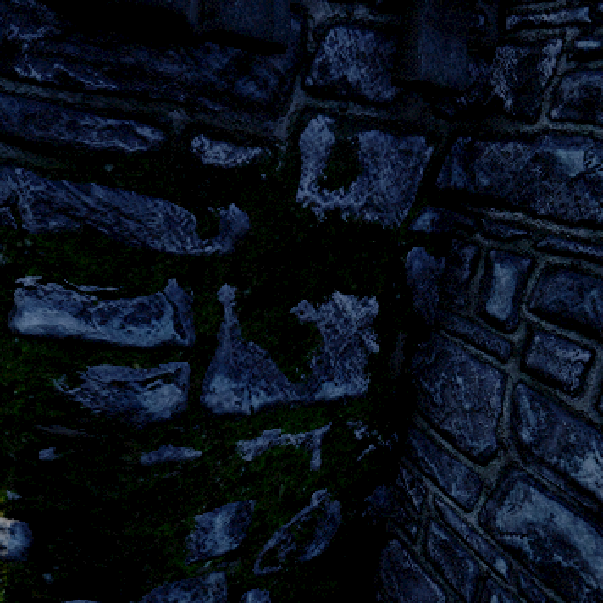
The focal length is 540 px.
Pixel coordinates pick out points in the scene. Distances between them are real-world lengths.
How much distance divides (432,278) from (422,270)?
0.34 feet

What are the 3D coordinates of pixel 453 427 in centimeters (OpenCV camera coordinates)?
(86, 69, 321)

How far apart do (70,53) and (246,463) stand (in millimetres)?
2143

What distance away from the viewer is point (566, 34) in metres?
2.49

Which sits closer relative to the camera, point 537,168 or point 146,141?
point 146,141

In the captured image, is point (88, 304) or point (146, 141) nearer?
point (146, 141)

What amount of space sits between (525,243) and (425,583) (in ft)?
6.92

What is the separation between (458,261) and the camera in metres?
3.12

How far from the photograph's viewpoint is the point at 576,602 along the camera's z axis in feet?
8.58

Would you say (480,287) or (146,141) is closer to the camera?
(146,141)

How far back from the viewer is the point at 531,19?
8.66 feet

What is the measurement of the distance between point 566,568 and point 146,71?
2.85 metres

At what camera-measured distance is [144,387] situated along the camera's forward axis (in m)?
2.52

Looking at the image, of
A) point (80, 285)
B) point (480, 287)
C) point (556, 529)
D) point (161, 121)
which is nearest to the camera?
point (161, 121)

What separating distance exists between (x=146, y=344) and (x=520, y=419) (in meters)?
1.86

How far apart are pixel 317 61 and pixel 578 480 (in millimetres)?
2222

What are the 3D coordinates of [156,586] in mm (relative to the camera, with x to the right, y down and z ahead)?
(-750, 1446, 2959)

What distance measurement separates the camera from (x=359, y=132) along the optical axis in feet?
8.53

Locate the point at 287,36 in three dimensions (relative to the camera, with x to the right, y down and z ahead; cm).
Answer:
(-6, -106, 205)

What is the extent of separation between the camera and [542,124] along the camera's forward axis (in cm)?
262

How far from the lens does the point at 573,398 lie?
257cm

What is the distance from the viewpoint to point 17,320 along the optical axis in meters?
2.35

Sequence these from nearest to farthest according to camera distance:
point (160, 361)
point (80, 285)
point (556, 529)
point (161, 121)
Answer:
point (161, 121) < point (80, 285) < point (160, 361) < point (556, 529)
